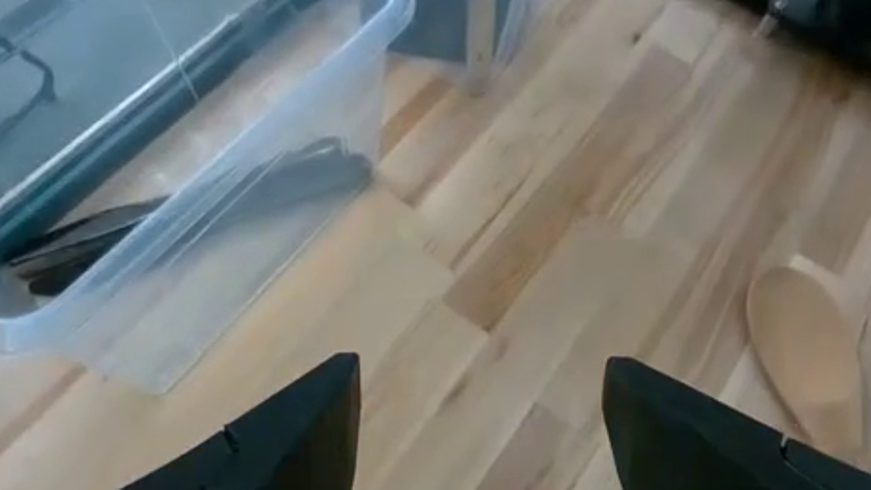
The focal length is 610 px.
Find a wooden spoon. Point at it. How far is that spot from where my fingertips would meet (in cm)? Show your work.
Where the fingertips would meet: at (480, 392), depth ~ 11.0 cm
Wooden spoon: at (804, 340), depth ~ 38.2 cm
Ahead = object depth - fingertip depth = 38.2 - 11.0 = 27.2 cm
Right of the fingertips ~ 23.0 cm
Down from the fingertips ~ 1.5 cm
Total distance = sqrt(ahead**2 + right**2 + down**2) = sqrt(27.2**2 + 23.0**2 + 1.5**2) = 35.7 cm
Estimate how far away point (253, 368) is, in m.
0.367
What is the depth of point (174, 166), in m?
0.429
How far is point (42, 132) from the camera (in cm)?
38.8
